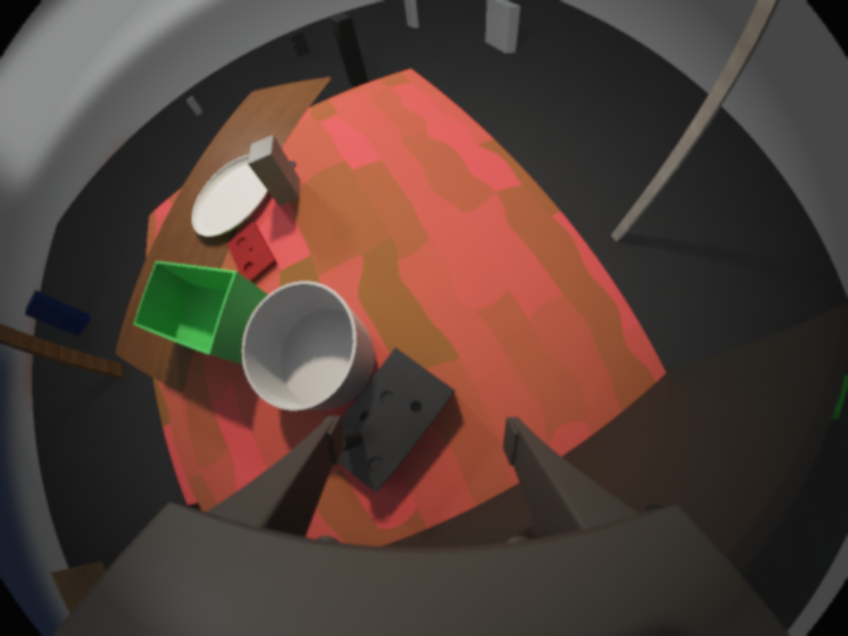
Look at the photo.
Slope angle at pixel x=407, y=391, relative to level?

Roughly 0 deg.

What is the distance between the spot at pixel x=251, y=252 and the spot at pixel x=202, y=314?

Roughly 11cm.

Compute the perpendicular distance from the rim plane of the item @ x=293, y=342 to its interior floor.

Roughly 7cm.

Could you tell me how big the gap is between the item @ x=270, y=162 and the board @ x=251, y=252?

Roughly 4cm.

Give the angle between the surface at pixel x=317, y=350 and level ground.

Roughly 0 deg.

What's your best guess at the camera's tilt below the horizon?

Roughly 72 deg.

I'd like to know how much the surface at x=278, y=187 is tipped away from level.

Roughly 90 deg.

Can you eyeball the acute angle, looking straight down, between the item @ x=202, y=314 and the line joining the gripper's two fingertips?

Roughly 11 deg.

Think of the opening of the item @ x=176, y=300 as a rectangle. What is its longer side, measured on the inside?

Roughly 16cm.

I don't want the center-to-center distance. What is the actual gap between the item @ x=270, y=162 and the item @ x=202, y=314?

Roughly 14cm.

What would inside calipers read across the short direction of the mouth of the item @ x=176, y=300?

Roughly 8cm.

